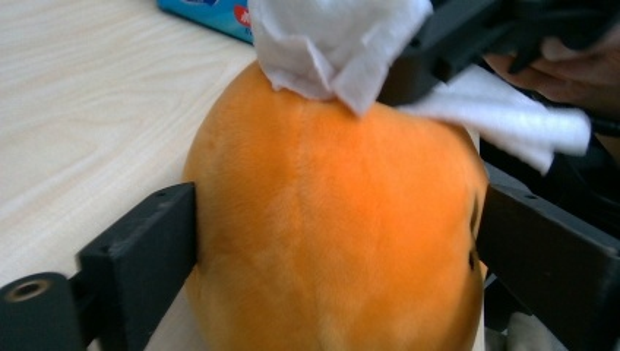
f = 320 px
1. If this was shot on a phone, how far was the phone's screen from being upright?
44 degrees
